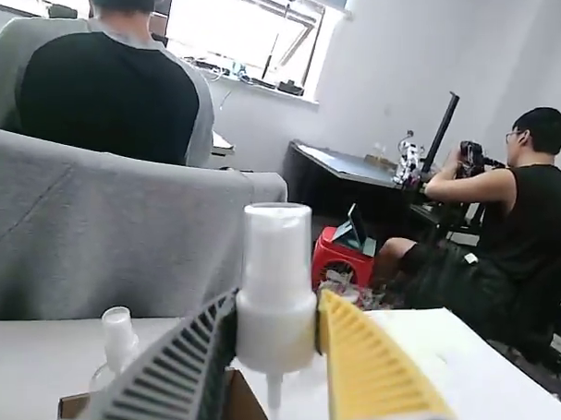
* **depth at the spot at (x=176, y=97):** 86.0 centimetres
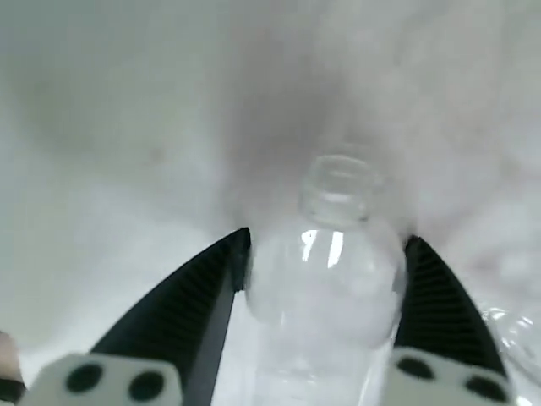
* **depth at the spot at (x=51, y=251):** 13.4 centimetres
